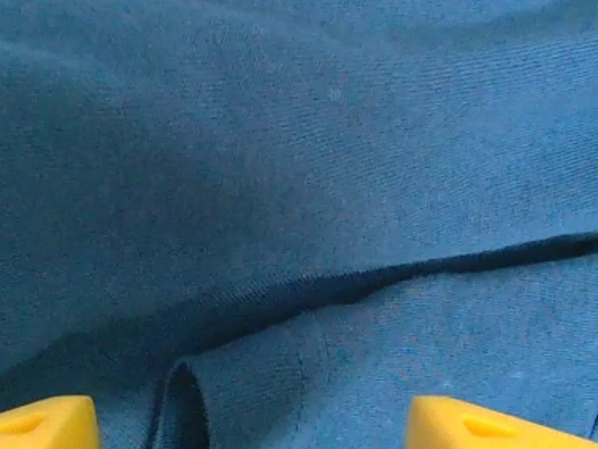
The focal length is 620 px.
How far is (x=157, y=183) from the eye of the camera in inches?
3.60

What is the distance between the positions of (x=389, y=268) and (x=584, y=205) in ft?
0.15

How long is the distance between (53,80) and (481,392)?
0.10 m

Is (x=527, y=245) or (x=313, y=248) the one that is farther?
(x=527, y=245)

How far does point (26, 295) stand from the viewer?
8.8cm

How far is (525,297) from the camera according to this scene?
13.4cm

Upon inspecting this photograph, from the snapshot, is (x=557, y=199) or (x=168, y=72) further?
(x=557, y=199)

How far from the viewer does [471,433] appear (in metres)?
0.08

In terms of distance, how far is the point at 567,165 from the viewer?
130 mm

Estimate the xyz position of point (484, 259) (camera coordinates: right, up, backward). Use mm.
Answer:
(38, -7, -132)

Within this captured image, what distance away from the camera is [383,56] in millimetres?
104

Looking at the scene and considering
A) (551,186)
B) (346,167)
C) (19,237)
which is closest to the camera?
(19,237)

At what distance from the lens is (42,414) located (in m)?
0.08

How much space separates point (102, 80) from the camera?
0.277 ft

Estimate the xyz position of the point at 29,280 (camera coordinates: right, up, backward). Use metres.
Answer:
(-0.039, -0.008, -0.088)

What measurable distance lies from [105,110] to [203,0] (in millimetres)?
27

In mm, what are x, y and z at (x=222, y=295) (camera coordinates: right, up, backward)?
(-13, -12, -107)

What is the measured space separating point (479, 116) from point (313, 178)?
0.04 m

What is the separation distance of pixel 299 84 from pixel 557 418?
103 mm

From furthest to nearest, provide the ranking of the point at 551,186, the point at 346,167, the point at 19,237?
1. the point at 551,186
2. the point at 346,167
3. the point at 19,237

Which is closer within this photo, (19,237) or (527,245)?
(19,237)

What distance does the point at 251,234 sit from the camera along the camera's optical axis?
0.335 feet
